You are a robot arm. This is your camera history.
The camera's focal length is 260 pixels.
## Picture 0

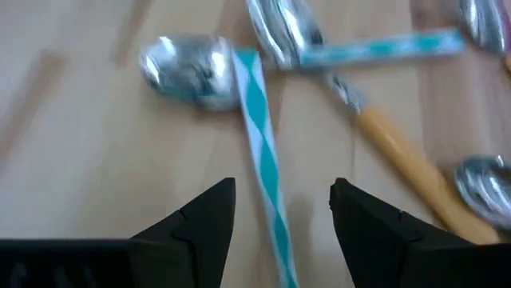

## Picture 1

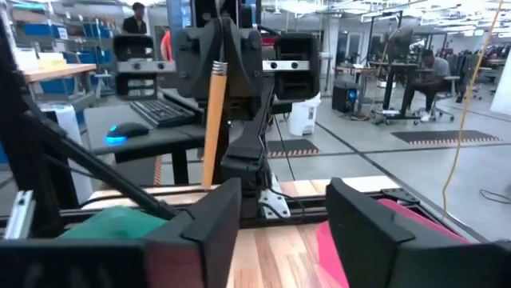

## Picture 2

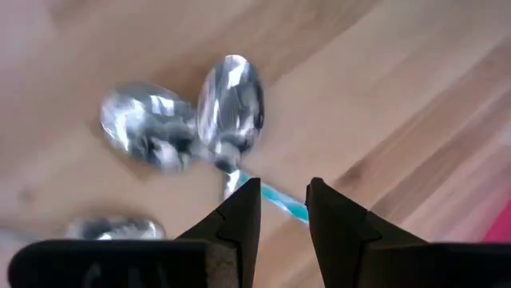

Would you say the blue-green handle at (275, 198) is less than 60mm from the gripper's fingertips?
No.
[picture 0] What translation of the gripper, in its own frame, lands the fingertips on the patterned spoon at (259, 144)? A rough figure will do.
Left by 9mm / up by 13mm / forward by 20mm.
